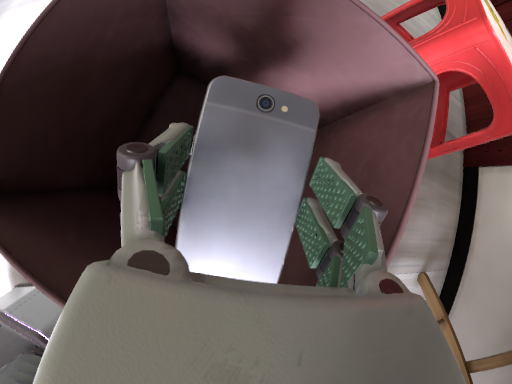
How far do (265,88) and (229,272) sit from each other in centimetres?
12.6

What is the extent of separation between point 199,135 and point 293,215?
81 millimetres

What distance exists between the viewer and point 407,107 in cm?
20.5

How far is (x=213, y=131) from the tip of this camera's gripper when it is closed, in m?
0.04

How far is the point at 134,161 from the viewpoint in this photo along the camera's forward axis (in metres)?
0.07

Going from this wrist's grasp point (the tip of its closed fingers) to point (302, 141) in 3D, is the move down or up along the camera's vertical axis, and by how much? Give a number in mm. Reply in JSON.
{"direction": "up", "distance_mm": 31}

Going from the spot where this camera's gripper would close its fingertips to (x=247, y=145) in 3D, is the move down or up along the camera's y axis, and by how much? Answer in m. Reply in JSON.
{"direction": "up", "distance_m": 0.027}

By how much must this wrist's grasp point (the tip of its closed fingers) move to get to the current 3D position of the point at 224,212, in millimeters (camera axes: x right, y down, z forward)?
(-16, 16, 14)

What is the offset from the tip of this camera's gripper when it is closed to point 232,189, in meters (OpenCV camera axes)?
(-0.011, 0.001, 0.013)

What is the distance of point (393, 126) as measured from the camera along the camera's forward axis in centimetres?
21.9

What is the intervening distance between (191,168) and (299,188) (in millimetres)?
71

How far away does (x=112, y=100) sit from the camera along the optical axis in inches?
11.39

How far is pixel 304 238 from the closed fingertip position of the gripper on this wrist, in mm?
46

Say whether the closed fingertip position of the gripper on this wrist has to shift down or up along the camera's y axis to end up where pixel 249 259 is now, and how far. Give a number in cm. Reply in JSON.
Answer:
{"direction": "down", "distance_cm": 4.9}

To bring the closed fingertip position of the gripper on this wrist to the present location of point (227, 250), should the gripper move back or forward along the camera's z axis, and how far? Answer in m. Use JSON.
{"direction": "forward", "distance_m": 0.018}

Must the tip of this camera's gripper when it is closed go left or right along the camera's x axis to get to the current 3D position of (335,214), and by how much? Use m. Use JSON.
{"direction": "right", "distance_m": 0.043}

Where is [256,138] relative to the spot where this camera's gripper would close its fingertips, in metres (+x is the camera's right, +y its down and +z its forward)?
(0.004, -0.031, 0.010)

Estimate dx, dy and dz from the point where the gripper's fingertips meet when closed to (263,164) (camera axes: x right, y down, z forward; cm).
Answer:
(0.9, -1.5, 1.3)

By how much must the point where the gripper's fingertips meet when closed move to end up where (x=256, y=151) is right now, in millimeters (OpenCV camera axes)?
(4, -23, 12)

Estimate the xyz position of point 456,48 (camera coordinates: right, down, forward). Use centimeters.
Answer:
(34.0, -24.3, 21.6)
